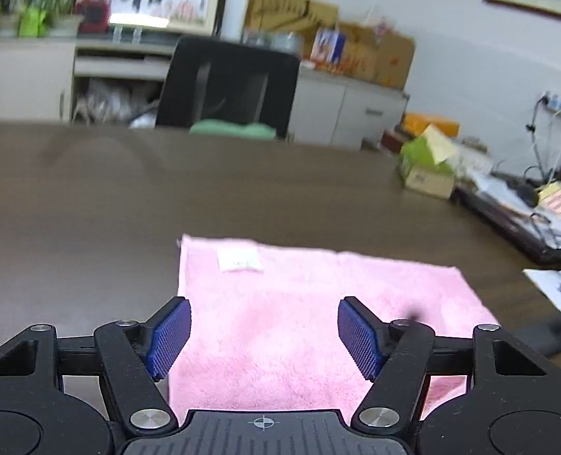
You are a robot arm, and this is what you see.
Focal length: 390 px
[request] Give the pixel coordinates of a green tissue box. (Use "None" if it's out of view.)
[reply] x=428, y=161
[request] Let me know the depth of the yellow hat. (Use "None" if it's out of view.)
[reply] None
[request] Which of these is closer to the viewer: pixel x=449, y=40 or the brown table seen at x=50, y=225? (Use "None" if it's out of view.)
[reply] the brown table seen at x=50, y=225
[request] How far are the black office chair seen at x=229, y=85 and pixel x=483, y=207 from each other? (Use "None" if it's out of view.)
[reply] 90 centimeters
